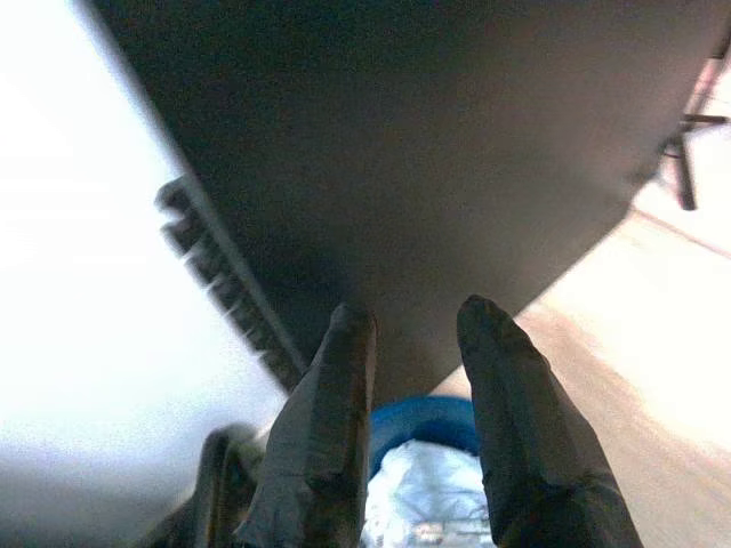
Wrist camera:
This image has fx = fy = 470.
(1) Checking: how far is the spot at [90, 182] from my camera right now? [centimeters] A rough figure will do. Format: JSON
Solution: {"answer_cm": 34}
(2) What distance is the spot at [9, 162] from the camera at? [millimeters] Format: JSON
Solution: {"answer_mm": 297}
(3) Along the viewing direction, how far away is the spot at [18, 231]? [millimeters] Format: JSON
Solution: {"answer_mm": 328}
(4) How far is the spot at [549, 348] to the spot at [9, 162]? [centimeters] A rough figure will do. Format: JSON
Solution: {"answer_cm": 81}
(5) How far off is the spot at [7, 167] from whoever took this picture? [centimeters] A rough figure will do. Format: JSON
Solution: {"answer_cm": 30}
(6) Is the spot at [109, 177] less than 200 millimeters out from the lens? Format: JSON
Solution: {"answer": false}
